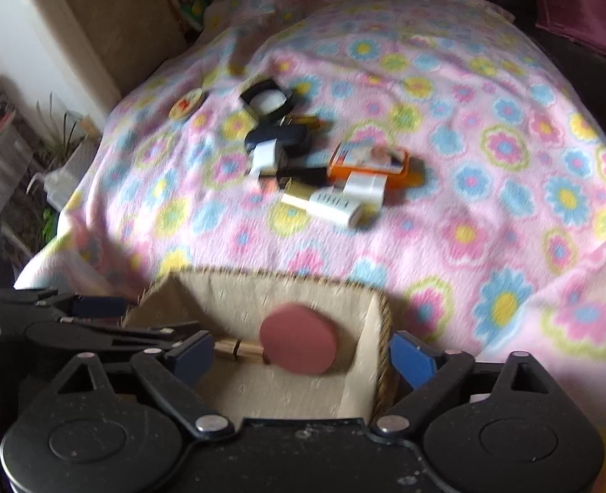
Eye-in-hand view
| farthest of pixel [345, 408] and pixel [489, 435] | pixel [345, 408] |
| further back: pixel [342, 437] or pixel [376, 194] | pixel [376, 194] |
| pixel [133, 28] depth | 532 millimetres |
